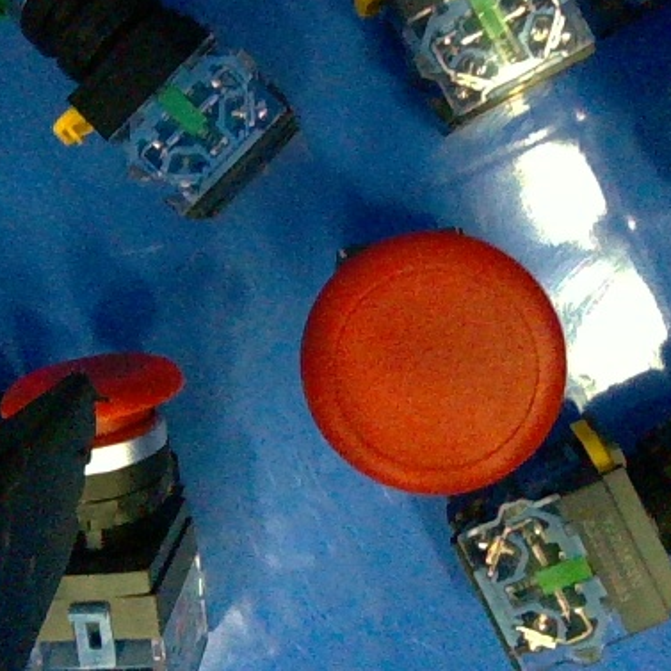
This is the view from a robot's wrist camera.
Quick one: gripper-relative move to the yellow button at (70, 127), all three components in centimetres? 6 cm to the left, 2 cm up, 7 cm forward.
